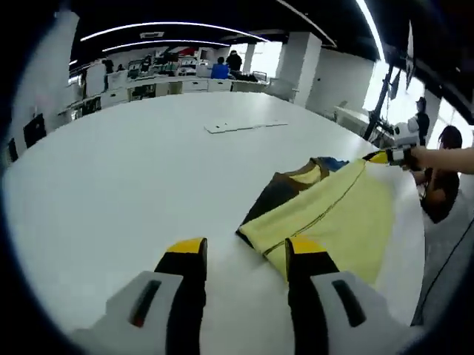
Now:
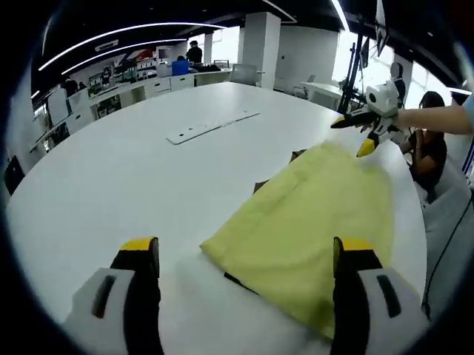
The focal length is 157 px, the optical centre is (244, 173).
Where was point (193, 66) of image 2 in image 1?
[232, 73]
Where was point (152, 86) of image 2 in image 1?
[189, 83]
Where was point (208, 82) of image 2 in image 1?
[244, 90]
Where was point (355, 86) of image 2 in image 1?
[381, 115]
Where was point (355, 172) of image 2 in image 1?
[365, 186]
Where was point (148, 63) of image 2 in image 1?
[189, 61]
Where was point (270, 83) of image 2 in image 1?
[303, 102]
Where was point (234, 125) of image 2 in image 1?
[265, 129]
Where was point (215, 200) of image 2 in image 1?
[239, 178]
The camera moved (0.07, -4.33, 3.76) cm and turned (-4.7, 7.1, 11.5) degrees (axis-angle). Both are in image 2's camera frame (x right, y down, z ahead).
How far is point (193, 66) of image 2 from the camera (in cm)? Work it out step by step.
In image 1: (232, 73)
Lens distortion: too large to triangulate
Estimated depth ~ 205.3 cm
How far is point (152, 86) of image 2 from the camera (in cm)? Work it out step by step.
In image 1: (189, 83)
Lens distortion: too large to triangulate
Estimated depth ~ 156.1 cm
